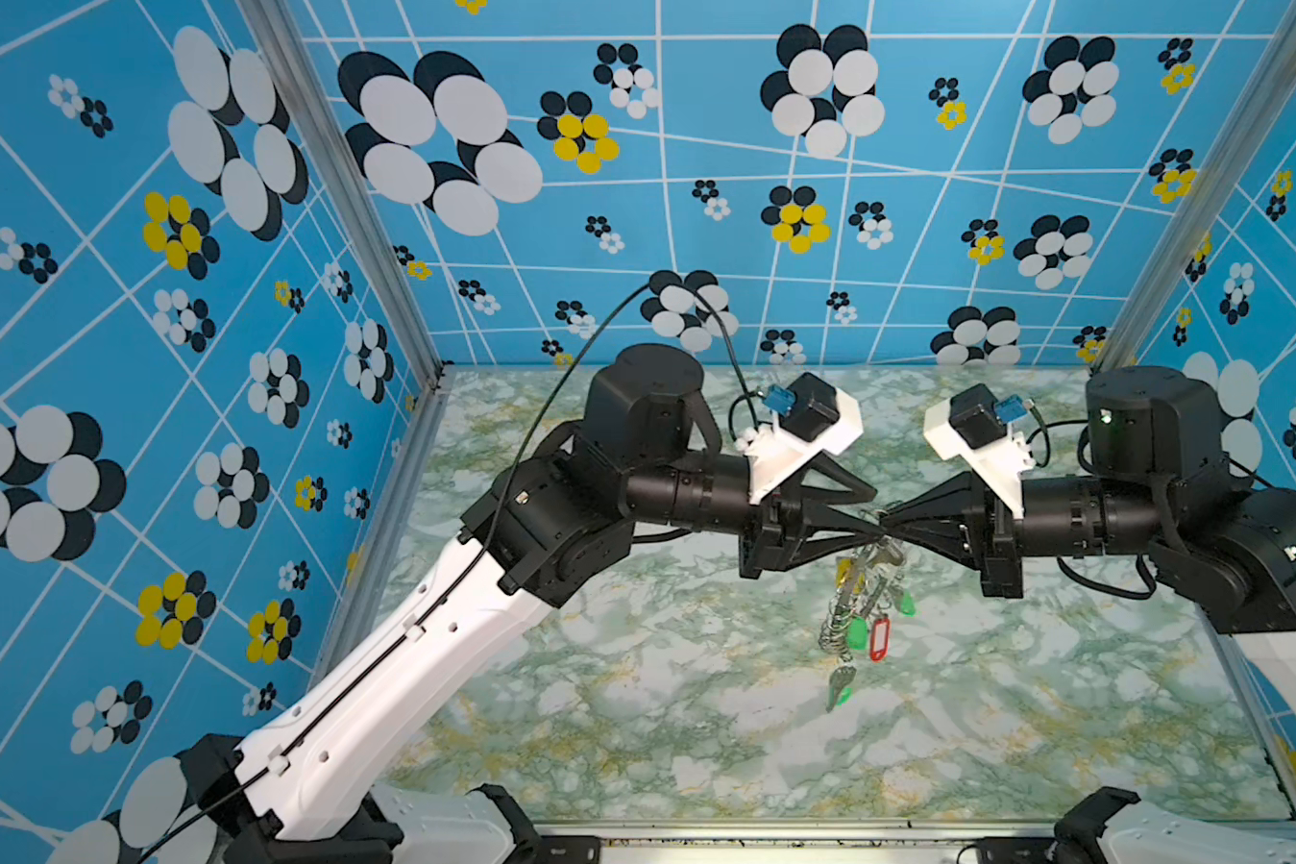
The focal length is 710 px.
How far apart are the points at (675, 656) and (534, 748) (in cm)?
19.7
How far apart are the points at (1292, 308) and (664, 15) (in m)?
0.833
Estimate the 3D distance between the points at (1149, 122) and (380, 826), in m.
1.122
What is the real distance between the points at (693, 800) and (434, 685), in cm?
49.2
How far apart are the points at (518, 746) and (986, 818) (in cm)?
54.1
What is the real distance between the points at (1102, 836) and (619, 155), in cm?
94.7
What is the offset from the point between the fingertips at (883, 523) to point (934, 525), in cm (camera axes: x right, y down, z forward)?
3.9, 0.1, -0.5
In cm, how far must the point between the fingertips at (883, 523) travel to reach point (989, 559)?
8.4
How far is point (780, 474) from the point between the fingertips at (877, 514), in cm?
10.6
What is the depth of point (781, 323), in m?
1.205
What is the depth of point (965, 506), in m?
0.501
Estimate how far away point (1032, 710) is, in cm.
86.0
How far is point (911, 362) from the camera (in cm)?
125.9
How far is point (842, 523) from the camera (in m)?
0.488
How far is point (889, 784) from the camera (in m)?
0.808
